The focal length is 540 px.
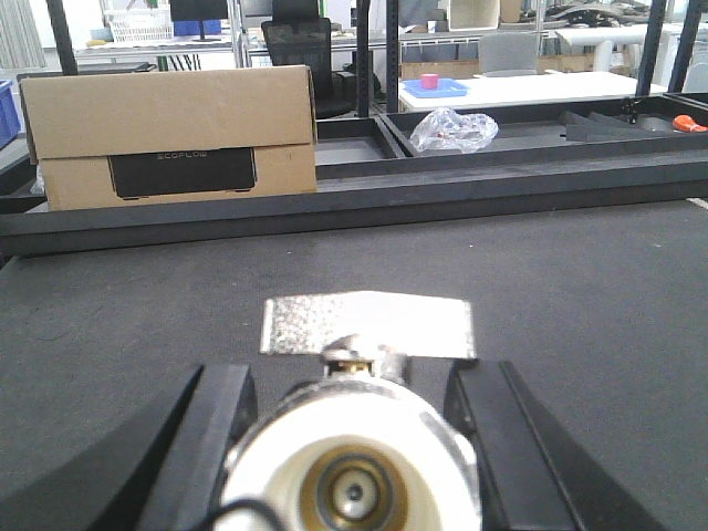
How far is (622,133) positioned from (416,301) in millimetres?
1753

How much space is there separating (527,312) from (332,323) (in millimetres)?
689

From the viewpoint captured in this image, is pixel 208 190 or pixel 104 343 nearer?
pixel 104 343

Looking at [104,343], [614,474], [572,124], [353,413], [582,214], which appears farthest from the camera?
[572,124]

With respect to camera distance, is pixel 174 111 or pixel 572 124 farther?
pixel 572 124

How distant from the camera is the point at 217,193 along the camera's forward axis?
954 mm

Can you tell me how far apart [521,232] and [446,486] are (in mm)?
938

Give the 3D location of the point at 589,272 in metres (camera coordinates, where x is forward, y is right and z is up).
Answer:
(0.835, 0.380, -0.046)

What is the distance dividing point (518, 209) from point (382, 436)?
1010 mm

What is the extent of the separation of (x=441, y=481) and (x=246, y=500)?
3.0 cm

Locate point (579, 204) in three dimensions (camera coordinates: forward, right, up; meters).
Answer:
(1.054, 0.460, 0.073)

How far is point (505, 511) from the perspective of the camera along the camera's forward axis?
0.234 feet

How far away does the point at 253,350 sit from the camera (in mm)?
688

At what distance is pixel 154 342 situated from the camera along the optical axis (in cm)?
71.1

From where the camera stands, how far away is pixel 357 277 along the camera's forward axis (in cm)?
84.7

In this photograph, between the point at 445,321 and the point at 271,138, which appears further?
the point at 271,138

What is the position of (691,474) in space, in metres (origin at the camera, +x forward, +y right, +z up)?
(0.501, 0.323, -0.212)

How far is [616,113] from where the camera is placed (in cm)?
198.6

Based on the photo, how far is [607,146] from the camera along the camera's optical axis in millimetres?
1267

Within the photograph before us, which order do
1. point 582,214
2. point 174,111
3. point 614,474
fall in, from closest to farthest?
point 614,474
point 174,111
point 582,214

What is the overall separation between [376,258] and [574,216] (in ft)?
1.322

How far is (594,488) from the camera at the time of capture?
2.99 inches

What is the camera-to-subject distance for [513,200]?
1029 mm
